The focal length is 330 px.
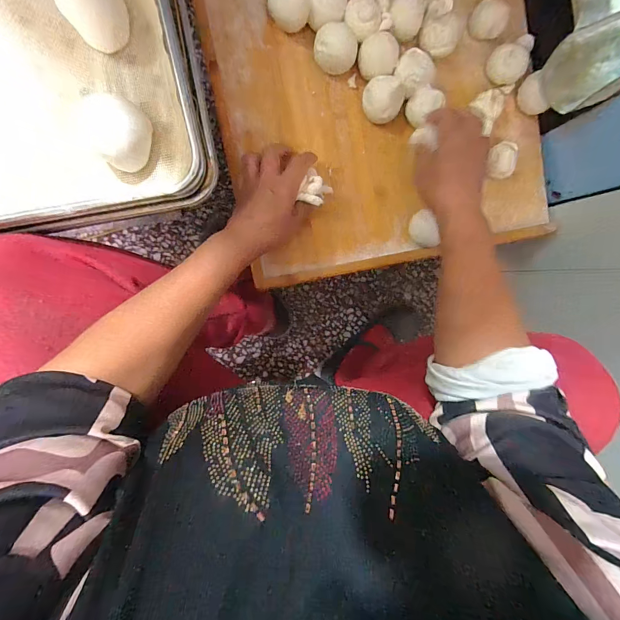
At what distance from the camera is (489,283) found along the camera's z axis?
293 millimetres

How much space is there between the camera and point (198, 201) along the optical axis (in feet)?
1.110

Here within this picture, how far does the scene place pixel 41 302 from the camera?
290 mm

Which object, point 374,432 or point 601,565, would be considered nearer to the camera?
point 601,565

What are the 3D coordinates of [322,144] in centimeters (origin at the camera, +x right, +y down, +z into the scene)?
(1.7, -21.6, 42.6)

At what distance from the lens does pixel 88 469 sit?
0.177m

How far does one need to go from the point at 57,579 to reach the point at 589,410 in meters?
0.476

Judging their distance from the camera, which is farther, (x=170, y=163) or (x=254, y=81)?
(x=254, y=81)

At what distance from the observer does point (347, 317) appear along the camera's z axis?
2.289ft

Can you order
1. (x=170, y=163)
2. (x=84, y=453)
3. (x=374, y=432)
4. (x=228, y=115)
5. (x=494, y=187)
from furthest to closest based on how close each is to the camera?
(x=494, y=187), (x=228, y=115), (x=170, y=163), (x=374, y=432), (x=84, y=453)

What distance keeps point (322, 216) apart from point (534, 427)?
0.323 metres

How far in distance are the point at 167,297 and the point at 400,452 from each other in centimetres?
22.3

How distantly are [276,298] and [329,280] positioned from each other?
116 millimetres

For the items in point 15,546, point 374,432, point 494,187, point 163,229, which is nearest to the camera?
point 15,546

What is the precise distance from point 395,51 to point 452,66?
0.097m

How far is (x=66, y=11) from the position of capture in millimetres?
277

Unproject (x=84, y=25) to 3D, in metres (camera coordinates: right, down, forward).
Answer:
(-0.197, -0.249, 0.286)

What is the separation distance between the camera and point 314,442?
0.747 ft

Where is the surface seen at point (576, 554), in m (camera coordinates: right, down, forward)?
(0.123, 0.113, 0.150)

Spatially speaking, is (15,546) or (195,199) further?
(195,199)

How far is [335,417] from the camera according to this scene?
0.243m

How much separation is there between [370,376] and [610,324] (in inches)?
14.91

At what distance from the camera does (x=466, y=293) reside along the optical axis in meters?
0.307
